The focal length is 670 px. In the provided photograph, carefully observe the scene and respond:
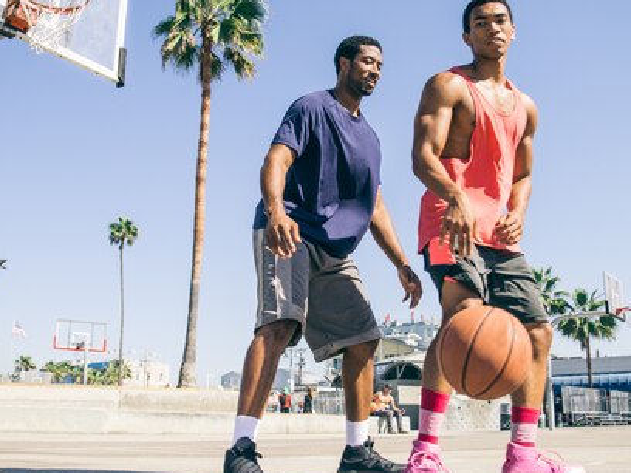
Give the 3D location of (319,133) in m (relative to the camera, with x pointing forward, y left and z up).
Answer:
(3.72, -0.02, 0.56)

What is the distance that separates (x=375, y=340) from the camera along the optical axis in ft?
12.5

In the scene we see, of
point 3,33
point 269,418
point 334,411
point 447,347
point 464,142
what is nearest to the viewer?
point 447,347

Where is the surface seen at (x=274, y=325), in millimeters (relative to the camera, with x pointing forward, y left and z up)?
(3327, 200, -438)

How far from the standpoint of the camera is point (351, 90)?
397 centimetres

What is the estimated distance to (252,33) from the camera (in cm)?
2522

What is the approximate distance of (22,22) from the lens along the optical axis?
10.1m

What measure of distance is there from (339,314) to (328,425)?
1796 cm

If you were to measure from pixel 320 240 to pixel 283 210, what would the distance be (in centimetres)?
42

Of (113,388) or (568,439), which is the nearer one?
(568,439)

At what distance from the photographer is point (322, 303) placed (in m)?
3.71

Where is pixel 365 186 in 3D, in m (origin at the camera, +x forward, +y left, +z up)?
(3.91, -0.29, 0.29)

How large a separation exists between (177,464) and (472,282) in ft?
8.87

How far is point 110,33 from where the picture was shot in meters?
12.0

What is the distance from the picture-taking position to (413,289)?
4.03m

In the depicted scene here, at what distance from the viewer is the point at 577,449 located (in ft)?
22.9

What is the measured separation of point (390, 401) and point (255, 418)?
19729mm

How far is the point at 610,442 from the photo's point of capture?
855 cm

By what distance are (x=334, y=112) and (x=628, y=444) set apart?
250 inches

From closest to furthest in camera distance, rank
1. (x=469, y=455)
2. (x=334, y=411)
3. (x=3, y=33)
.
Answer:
(x=469, y=455) < (x=3, y=33) < (x=334, y=411)

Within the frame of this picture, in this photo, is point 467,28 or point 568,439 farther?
point 568,439

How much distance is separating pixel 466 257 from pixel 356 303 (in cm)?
90

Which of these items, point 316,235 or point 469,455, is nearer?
point 316,235
